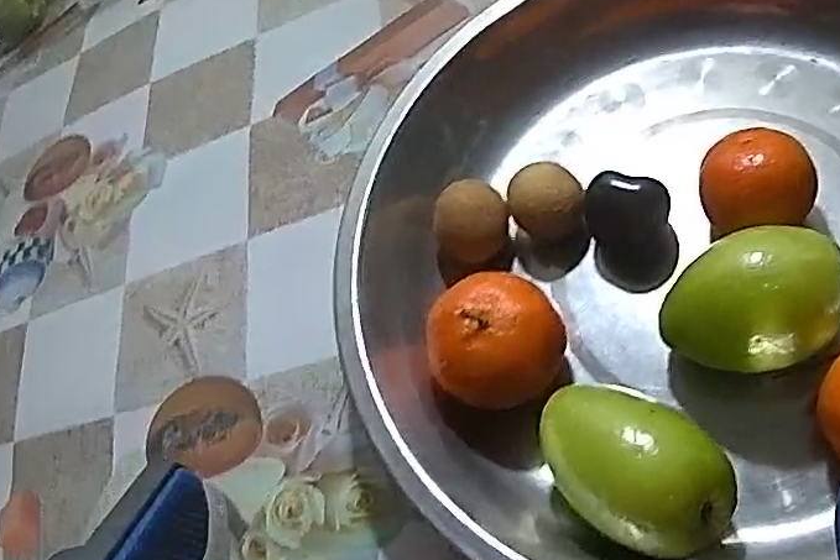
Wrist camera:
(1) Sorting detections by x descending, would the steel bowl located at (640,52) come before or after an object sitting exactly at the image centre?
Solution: before
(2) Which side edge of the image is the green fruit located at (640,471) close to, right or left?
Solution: right
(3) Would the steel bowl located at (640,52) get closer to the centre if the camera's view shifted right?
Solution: yes
